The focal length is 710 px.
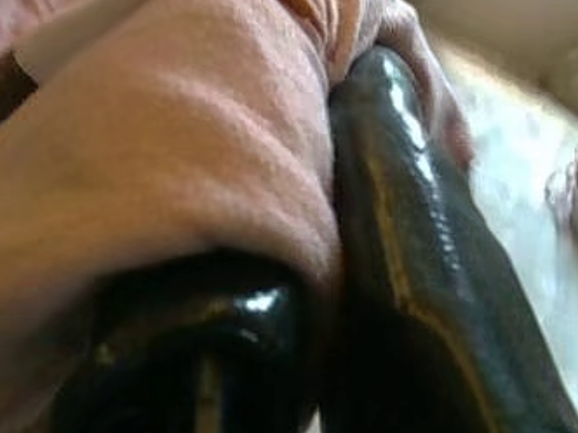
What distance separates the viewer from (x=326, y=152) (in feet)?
0.22

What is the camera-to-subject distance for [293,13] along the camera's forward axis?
0.08 metres

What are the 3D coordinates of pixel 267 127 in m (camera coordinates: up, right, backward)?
(0.008, -0.002, -0.061)

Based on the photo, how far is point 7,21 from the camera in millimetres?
802

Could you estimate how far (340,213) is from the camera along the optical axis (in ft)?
0.21

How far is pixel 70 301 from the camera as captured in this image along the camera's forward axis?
0.07 m

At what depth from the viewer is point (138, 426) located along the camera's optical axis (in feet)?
0.23

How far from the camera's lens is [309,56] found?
7.5cm

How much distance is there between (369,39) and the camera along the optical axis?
0.09 meters

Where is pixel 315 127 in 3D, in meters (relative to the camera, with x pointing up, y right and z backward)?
(0.009, 0.002, -0.067)

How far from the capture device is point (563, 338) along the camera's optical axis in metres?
0.87

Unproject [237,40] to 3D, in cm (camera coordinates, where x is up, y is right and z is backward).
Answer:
(1.7, -0.5, -6.6)
